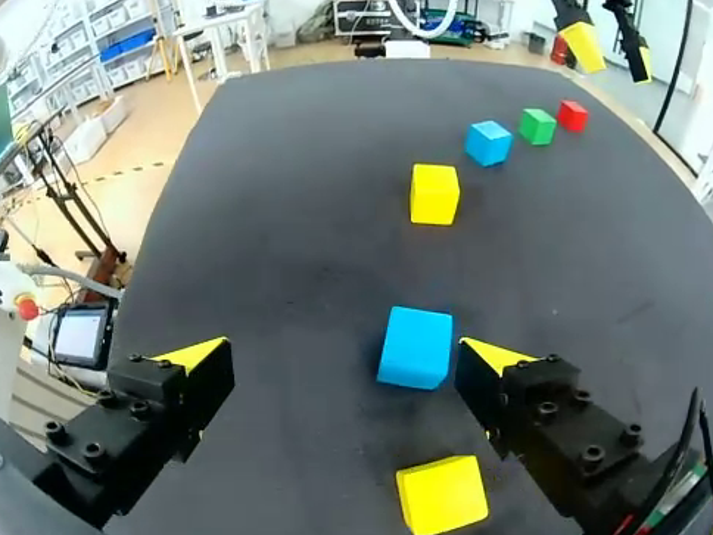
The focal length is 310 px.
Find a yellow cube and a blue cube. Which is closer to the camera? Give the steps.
Yellow cube: pixel (436, 192), depth ≈ 19.7 cm
Blue cube: pixel (488, 142), depth ≈ 24.6 cm
Comparison: 19.7 < 24.6
Answer: yellow cube
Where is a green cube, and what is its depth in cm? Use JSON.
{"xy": [538, 126], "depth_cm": 27.5}
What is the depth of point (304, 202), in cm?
23.6
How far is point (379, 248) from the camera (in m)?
0.204
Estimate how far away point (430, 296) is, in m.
0.179
